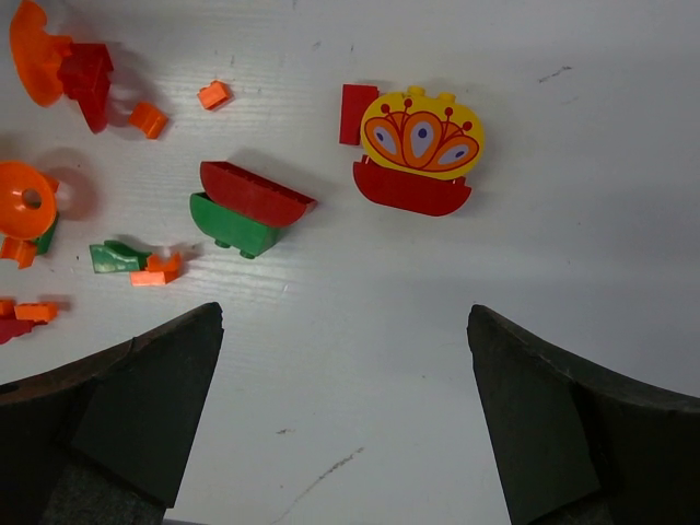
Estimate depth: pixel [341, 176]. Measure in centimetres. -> Pixel [341, 176] sits about 25.9 cm away.
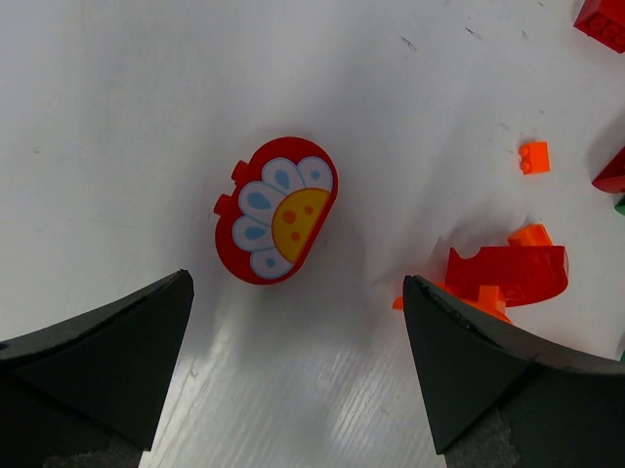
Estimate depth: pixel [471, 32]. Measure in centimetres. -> Pixel [471, 32] sits about 19.8 cm away.
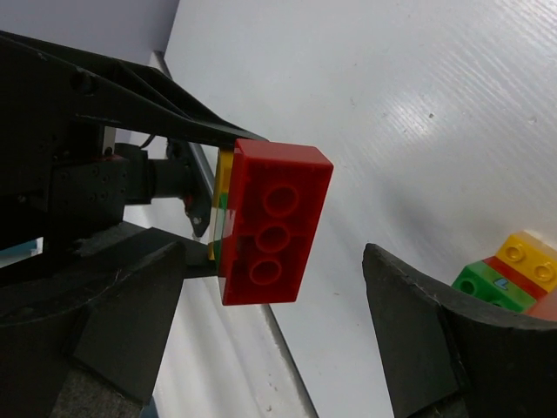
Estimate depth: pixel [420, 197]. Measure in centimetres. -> Pixel [420, 197] sits about 25.5 cm away.
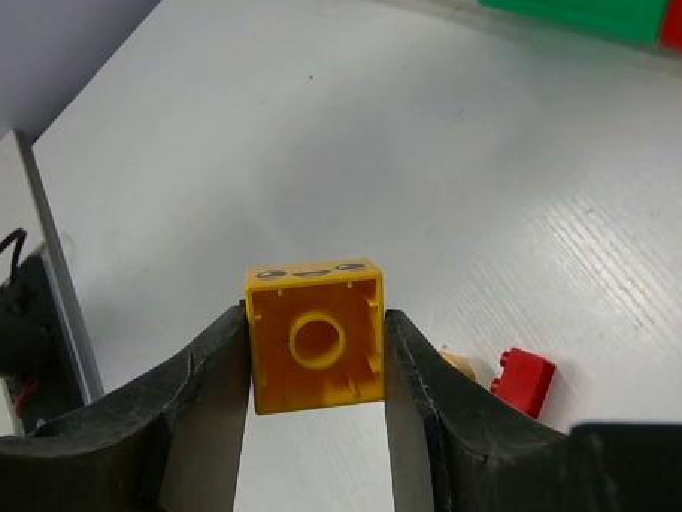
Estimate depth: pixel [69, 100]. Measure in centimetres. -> Pixel [69, 100] sits about 72.0 cm away.
